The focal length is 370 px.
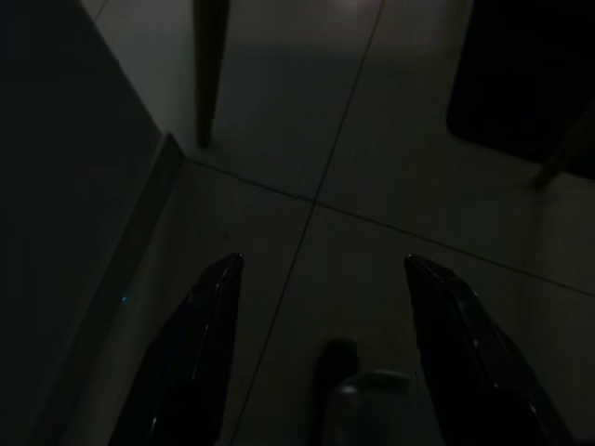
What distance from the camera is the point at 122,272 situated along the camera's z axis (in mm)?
649

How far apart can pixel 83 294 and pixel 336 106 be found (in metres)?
0.592

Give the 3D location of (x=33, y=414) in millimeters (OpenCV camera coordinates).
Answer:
(-378, 270, 523)

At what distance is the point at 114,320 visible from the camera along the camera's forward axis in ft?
2.189

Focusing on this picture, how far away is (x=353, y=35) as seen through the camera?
0.852 metres

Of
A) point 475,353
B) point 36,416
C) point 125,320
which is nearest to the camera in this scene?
point 475,353

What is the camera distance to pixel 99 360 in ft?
2.132

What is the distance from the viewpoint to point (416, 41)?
2.809 ft

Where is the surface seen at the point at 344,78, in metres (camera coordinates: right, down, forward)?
(0.097, -0.322, 0.821)

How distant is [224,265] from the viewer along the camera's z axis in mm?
102

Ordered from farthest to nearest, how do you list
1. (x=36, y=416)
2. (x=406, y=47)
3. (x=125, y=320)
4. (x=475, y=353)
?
(x=406, y=47), (x=125, y=320), (x=36, y=416), (x=475, y=353)

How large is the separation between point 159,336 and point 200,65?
553mm

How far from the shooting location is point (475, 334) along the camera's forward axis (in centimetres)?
7.3

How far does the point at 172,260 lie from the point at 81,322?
18.1 centimetres

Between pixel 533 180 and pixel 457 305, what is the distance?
0.854m

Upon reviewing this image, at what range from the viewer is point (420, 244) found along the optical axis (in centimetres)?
72.6

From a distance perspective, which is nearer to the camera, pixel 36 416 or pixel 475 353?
pixel 475 353

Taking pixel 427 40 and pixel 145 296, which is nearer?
pixel 145 296

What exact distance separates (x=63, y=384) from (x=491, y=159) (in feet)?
2.953

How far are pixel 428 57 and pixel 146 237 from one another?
0.724 meters

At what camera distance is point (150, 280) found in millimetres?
686

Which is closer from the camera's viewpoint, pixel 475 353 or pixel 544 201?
pixel 475 353

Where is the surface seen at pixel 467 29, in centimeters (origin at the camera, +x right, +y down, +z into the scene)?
(39.1, -45.8, 87.0)
